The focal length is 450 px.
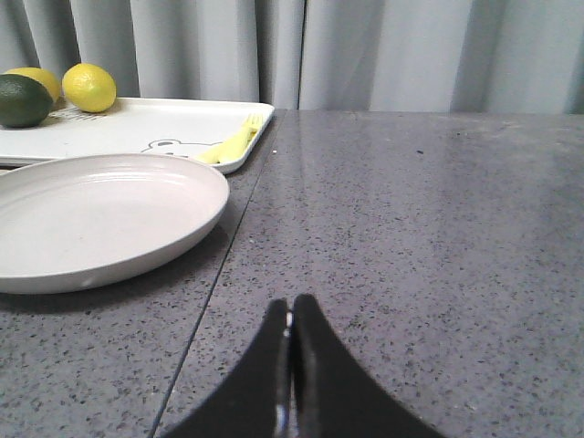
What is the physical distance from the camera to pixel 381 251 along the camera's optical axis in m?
0.310

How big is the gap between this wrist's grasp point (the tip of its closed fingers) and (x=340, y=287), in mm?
158

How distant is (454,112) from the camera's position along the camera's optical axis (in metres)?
0.667

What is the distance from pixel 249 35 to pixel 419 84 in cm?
26.2

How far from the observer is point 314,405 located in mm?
69

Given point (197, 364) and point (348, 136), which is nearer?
point (197, 364)

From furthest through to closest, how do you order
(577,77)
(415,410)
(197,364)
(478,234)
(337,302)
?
(577,77) → (478,234) → (337,302) → (197,364) → (415,410)

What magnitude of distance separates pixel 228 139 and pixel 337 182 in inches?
6.32

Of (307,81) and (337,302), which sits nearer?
(337,302)

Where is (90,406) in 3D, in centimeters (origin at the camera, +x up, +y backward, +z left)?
(-8.5, -19.4, 8.5)

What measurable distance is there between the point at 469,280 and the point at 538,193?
173mm

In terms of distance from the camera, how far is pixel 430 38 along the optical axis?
2.118ft

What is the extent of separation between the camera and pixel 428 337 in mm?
234

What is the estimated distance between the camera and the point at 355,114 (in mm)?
660

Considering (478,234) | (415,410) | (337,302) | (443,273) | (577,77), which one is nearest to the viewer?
(415,410)

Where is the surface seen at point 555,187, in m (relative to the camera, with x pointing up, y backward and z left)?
(0.019, -0.415, -0.243)

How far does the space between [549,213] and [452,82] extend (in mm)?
353

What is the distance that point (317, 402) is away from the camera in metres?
0.069

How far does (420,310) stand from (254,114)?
446 millimetres

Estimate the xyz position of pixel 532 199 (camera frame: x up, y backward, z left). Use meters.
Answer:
(0.008, -0.391, -0.210)

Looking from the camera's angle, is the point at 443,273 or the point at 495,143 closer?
the point at 443,273

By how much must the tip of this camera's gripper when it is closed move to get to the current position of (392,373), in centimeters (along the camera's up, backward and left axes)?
(-4.5, -9.5, -4.6)

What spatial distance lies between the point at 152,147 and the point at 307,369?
0.467 m

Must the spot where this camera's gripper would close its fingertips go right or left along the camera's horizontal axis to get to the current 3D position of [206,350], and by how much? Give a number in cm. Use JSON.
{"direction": "left", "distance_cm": 4.4}

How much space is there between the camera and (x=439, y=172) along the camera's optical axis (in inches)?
17.73

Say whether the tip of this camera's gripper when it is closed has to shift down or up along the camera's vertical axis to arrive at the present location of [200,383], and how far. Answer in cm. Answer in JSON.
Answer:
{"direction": "down", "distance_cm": 4.8}

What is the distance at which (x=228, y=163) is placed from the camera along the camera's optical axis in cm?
43.0
